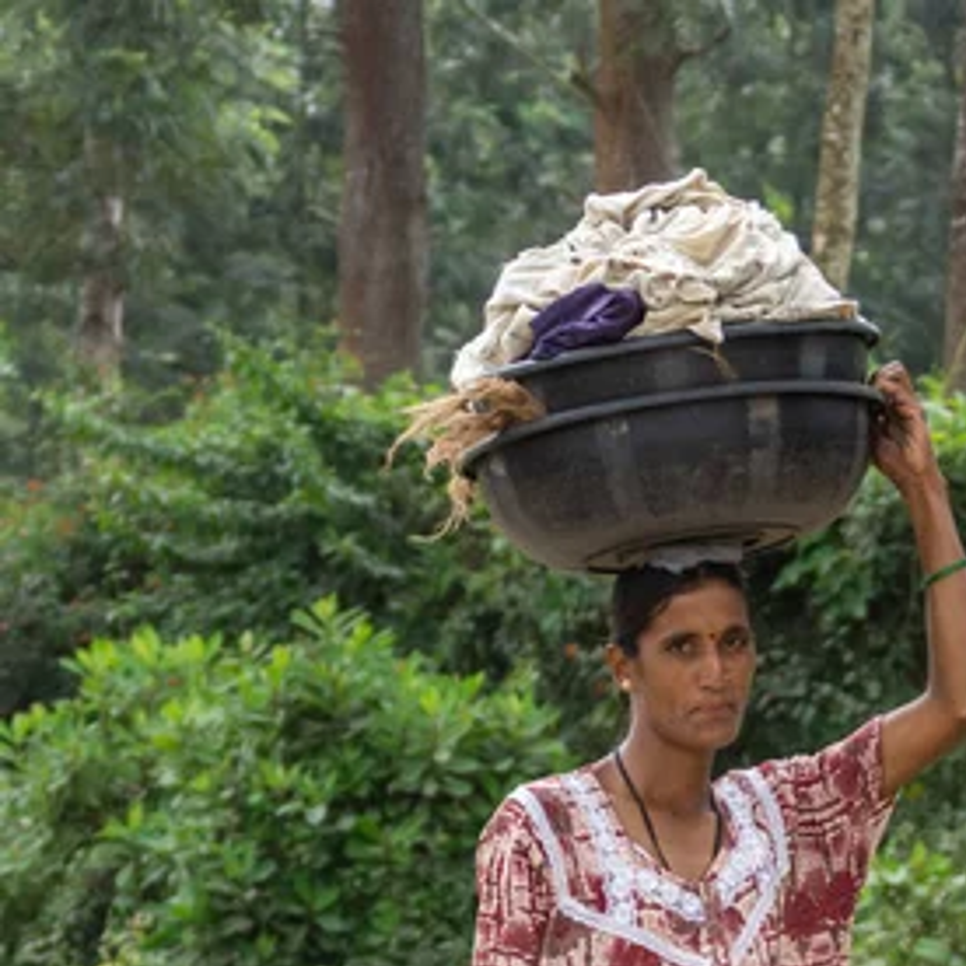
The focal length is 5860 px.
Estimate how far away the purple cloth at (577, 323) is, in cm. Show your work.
Edge pixels: (529, 336), (646, 306)
Real size ≈ 14.5 cm
Size in the image = sqrt((646 - 529)^2 + (336 - 306)^2) = 121 px
Depth = focal length * real size / size in the image = 5860 * 14.5 / 121 = 702.2 cm
